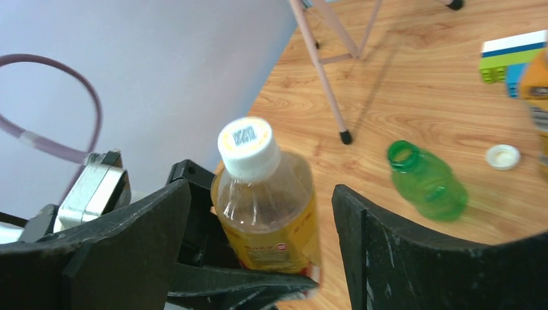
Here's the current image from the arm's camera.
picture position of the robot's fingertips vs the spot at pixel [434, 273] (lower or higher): Higher.
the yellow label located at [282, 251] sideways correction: 0.5 in to the right.
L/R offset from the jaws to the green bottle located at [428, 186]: 6.5 in to the right.
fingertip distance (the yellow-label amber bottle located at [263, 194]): 0.3 in.
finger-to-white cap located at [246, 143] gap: 1.0 in.
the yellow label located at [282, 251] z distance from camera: 7.0 in.
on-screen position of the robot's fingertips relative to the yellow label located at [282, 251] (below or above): Above.
